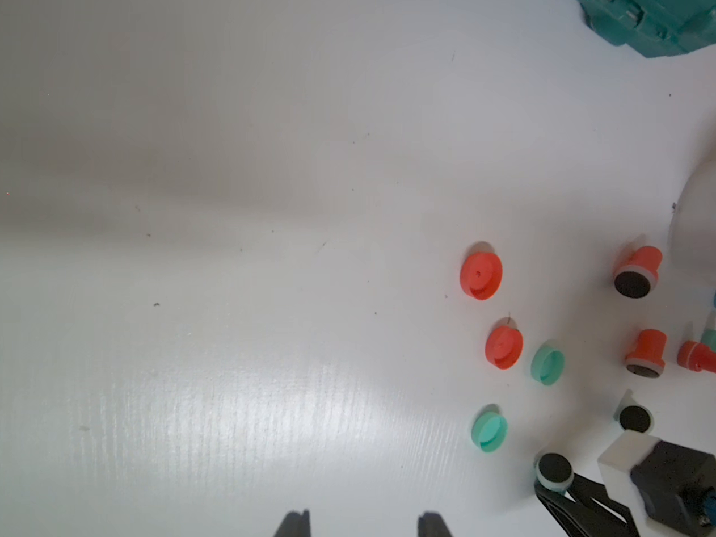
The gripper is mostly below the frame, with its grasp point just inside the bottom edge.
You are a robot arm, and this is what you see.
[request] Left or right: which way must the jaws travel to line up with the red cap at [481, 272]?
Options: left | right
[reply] right
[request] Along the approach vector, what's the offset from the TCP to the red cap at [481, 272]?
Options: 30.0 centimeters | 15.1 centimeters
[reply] 15.1 centimeters
